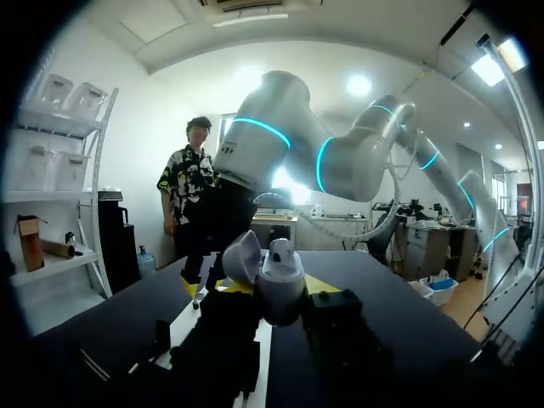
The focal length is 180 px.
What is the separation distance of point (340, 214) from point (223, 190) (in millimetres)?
2337

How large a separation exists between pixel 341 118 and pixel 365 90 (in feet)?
2.420

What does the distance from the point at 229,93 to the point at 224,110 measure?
1.840 feet

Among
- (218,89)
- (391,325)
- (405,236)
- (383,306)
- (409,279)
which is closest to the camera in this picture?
(391,325)

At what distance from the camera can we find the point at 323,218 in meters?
2.261

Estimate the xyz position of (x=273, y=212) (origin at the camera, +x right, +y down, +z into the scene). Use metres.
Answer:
(-0.097, 0.059, 2.581)

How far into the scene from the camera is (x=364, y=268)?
49.4 centimetres

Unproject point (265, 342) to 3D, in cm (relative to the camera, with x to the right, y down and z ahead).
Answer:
(-2.0, 18.7, 19.6)

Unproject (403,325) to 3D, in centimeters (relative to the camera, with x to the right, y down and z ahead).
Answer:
(20.7, 19.9, 19.7)

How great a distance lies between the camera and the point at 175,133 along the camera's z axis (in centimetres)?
207.3

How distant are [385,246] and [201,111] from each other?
3224 mm

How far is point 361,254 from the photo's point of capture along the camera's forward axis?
0.640 meters

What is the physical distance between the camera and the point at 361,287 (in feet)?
1.206

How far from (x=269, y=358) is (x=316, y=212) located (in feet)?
7.397

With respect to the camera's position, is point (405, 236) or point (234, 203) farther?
point (405, 236)

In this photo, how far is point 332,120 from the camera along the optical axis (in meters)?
2.592

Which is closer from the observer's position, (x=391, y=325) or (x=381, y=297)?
(x=391, y=325)

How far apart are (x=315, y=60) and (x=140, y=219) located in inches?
104.84

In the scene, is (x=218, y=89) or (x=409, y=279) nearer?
(x=409, y=279)

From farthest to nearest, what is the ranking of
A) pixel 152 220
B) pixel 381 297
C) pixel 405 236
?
pixel 152 220 → pixel 405 236 → pixel 381 297

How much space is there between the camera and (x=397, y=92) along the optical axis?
1698 millimetres

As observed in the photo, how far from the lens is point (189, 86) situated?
1.780 metres

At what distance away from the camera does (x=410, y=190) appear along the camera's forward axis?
2.211 meters
